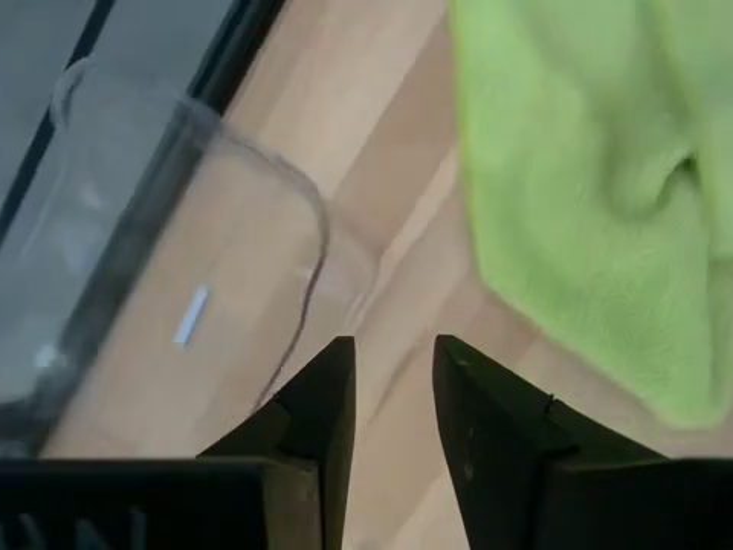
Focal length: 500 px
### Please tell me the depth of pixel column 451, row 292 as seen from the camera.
10.9 in

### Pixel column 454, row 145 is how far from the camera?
11.0 in

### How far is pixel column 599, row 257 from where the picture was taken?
10.0 in

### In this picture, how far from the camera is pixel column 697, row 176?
9.2 in

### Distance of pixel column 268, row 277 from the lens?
12.3 in

